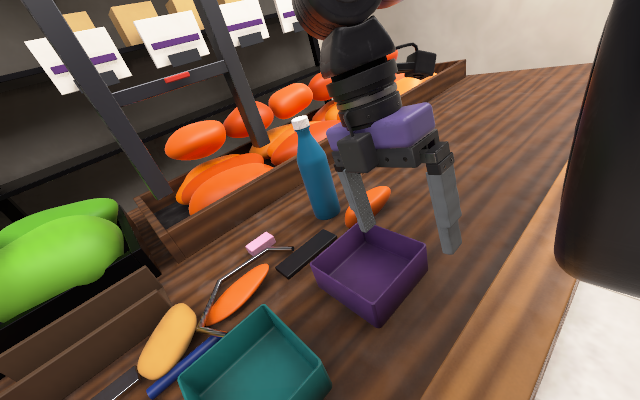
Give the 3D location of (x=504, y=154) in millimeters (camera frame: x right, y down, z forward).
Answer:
(407, -100, 595)

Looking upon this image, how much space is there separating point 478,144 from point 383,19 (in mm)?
2848

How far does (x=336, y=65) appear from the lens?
0.232m

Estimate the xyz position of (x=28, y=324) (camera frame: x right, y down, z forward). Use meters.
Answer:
(-0.472, 0.202, 0.437)

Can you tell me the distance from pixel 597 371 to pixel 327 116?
126.7 centimetres

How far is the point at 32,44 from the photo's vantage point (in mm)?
1042

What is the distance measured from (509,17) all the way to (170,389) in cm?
299.1

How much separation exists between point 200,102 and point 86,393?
1.856 m

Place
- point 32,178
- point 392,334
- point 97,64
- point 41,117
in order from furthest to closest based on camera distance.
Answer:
point 41,117
point 32,178
point 97,64
point 392,334

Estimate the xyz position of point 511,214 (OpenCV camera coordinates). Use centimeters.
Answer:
(31.1, 2.4, 43.9)

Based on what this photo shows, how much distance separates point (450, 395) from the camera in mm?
237

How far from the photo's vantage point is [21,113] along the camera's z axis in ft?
4.454

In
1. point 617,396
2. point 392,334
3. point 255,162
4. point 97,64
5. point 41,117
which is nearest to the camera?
point 392,334

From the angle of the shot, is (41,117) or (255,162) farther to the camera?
(41,117)

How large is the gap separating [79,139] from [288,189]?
1.536 m

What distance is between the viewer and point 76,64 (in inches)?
14.65

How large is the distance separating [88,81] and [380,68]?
41.3 cm

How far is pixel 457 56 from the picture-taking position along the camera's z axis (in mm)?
2547

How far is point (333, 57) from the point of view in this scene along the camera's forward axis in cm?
23.0

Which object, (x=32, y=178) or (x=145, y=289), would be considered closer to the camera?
(x=145, y=289)

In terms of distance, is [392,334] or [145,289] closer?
[392,334]

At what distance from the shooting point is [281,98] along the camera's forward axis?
895mm

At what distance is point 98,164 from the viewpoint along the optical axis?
5.247ft
